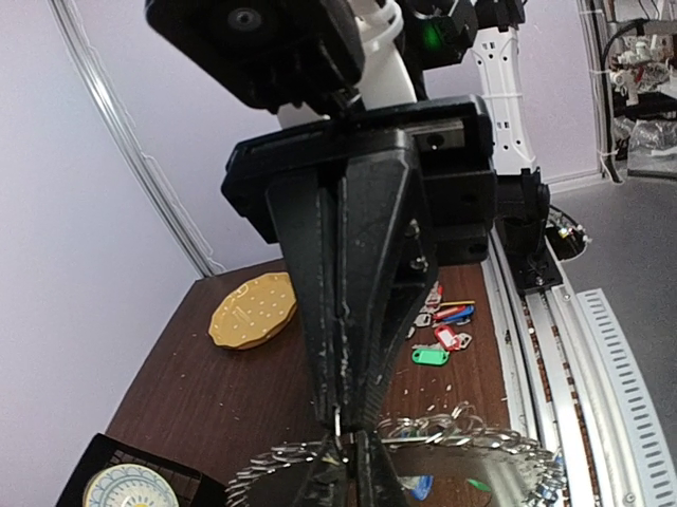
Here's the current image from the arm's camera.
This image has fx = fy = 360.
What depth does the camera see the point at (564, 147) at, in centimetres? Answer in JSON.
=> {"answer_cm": 60.1}
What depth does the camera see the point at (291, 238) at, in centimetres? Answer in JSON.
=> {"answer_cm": 10.3}
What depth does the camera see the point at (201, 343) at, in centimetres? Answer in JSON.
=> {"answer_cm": 65.5}
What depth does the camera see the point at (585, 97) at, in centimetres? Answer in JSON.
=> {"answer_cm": 53.0}
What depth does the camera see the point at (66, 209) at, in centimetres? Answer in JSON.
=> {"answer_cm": 57.0}
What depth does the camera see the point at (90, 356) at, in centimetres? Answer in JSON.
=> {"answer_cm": 56.2}
